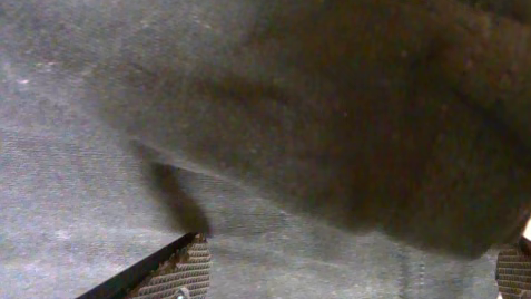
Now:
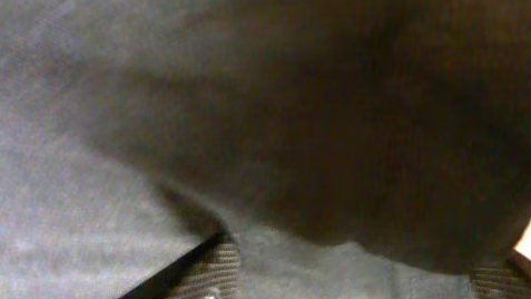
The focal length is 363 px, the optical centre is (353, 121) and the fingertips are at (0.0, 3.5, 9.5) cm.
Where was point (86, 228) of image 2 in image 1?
[123, 222]
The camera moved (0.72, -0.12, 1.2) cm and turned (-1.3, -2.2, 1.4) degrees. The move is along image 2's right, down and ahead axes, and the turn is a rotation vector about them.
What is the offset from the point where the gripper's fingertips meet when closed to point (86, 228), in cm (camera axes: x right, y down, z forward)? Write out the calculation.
In image 1: (123, 222)
Lens distortion: small
Corrected for the turn = (123, 222) rotated by (1.3, 2.2, -1.4) degrees = (146, 216)
Parallax in x = 146 - 86 = 60 px
Pixels from centre = 146 - 353 = -207 px
Depth = (focal length × move right - pixels from centre × move ahead) / parallax = (363 × 0.72 - (-207) × 1.2) / 60 = (261.36 - (-248.4)) / 60 = 509.76 / 60 = 8.5 cm
Right of the camera = (x - centre x) × depth / focal length = (86 - 353) × 8.5 / 363 = -6.3 cm
Down from the camera = (y - centre y) × depth / focal length = (228 - 121) × 8.5 / 363 = 2.5 cm
From the fingertips = (right, down, depth) - fingertips = (-6.3, 2.5, 8.5) - (0.0, 3.5, 9.5) = (-6.3, -1.0, -1.0) cm
If I closed now, would that point be between the fingertips? no
